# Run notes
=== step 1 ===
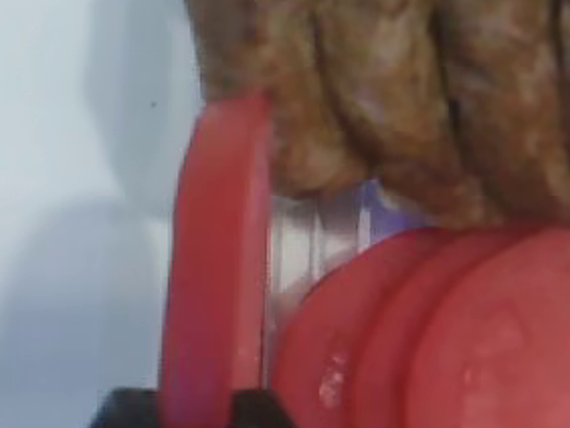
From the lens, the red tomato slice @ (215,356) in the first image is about 4 inches away.
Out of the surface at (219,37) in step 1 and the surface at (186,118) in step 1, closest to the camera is the surface at (219,37) in step 1.
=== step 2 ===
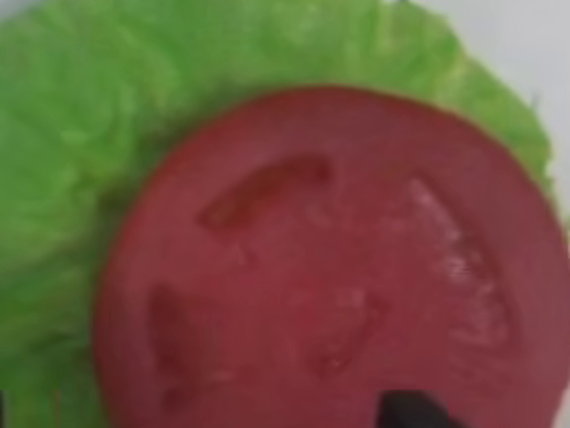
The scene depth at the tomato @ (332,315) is 6 inches.
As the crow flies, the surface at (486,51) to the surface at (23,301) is 4 inches.
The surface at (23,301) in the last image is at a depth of 7 inches.
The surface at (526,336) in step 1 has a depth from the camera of 8 inches.
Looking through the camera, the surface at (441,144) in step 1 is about 7 inches away.
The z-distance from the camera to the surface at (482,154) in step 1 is 8 inches.
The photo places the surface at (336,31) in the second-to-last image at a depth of 7 inches.
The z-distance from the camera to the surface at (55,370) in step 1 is 10 inches.
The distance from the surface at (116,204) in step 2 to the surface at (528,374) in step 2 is 3 inches.
